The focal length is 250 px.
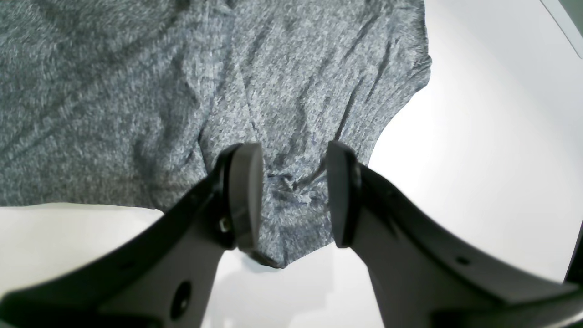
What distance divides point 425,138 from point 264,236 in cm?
20.3

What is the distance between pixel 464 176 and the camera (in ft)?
0.960

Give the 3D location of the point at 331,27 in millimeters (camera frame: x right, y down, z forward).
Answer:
(39, -135, 244)

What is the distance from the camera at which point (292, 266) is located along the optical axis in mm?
224

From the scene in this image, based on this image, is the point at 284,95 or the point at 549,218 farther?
the point at 549,218

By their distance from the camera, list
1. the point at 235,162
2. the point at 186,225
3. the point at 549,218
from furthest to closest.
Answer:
the point at 549,218, the point at 235,162, the point at 186,225

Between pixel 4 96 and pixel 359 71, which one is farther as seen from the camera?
pixel 359 71

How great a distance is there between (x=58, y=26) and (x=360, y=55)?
247mm

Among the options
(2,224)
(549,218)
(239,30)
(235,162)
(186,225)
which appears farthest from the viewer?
(549,218)

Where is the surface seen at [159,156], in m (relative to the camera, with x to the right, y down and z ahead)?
(-0.101, -0.006, 0.190)

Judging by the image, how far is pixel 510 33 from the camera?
1.052ft

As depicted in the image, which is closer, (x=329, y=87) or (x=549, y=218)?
(x=329, y=87)

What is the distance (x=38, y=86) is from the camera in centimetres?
16.9

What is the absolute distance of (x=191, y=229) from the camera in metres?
0.068

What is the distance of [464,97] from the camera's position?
29.5 centimetres

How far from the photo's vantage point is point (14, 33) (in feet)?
0.549

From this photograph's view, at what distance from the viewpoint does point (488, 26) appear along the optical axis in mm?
309

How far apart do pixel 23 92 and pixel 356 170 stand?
8.89 inches

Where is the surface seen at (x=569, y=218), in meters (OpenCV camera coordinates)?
(0.396, 0.077, 0.349)

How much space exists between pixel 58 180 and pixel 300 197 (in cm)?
17.9

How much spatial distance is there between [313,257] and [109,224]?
16.6 centimetres

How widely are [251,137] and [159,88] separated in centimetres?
7.9

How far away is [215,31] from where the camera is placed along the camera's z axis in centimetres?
20.8
